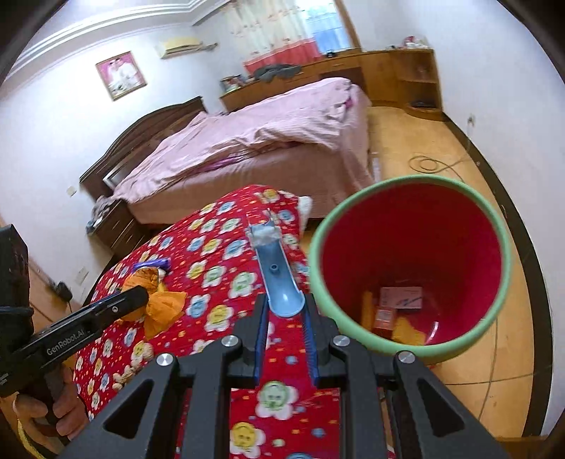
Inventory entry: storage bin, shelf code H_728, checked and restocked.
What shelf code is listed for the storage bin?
The storage bin's shelf code is H_728.
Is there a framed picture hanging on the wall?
Yes, there is.
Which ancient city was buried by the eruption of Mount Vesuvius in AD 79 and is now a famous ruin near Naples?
Pompeii
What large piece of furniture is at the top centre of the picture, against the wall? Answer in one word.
Bed
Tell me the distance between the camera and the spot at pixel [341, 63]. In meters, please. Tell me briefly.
Close to 2.027 m.
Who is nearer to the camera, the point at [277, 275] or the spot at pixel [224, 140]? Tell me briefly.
I'd say the point at [277, 275].
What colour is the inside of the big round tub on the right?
The inside of the tub is dark red.
